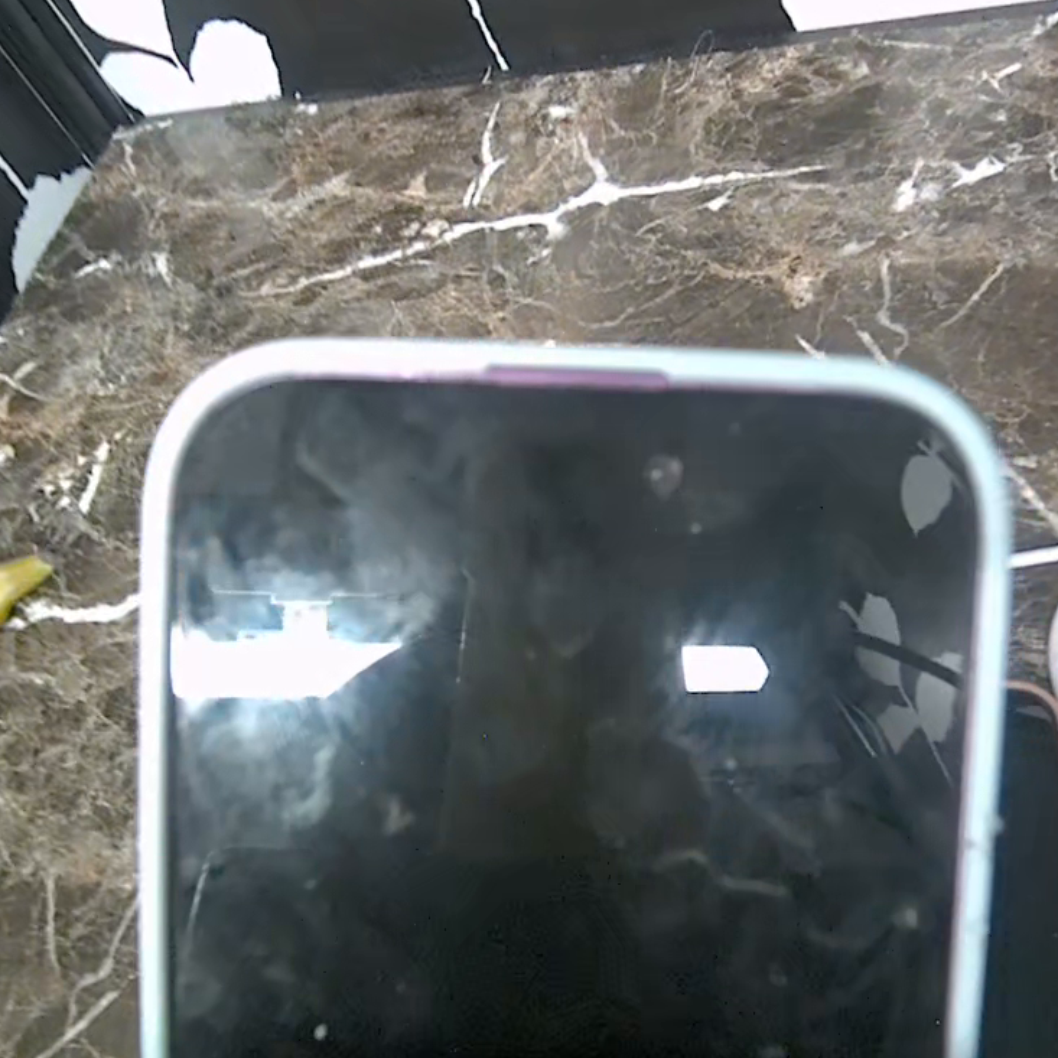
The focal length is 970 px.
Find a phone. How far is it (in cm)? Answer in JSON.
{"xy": [582, 618], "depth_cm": 8.3}
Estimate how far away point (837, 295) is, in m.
0.383
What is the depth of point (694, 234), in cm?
42.1
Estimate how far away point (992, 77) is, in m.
0.407
